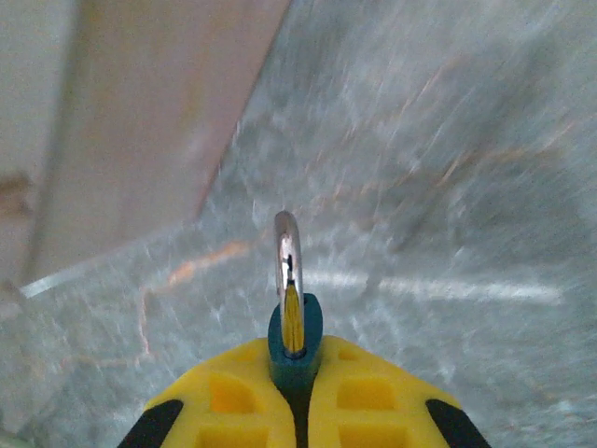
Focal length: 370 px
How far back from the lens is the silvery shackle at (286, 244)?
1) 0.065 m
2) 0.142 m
1)
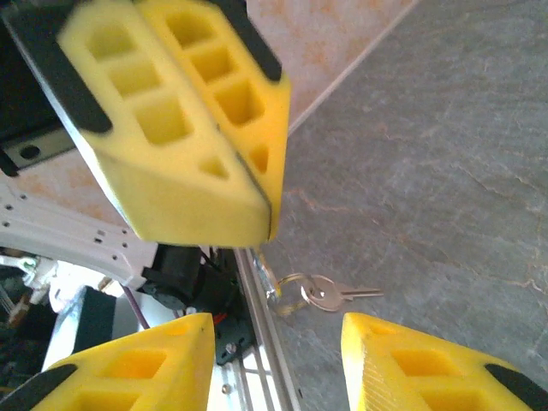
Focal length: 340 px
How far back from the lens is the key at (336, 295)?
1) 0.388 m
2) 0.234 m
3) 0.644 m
1)
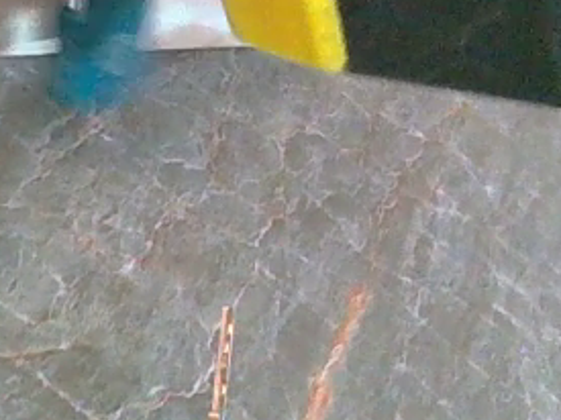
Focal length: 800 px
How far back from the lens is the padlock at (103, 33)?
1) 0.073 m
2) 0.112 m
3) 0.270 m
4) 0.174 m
4)
